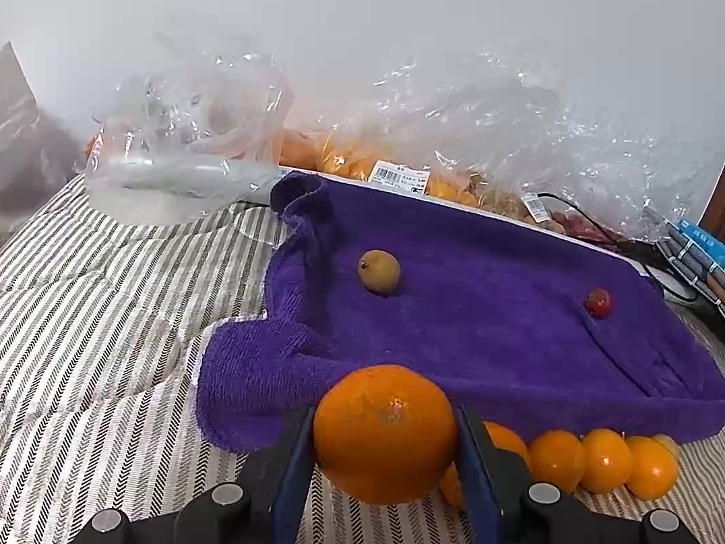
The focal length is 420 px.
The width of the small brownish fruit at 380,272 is 2.8cm.
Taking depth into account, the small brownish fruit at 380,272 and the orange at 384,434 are 16.5cm apart.
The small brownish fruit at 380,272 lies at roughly 25.7cm from the camera.
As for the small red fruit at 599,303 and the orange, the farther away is the small red fruit.
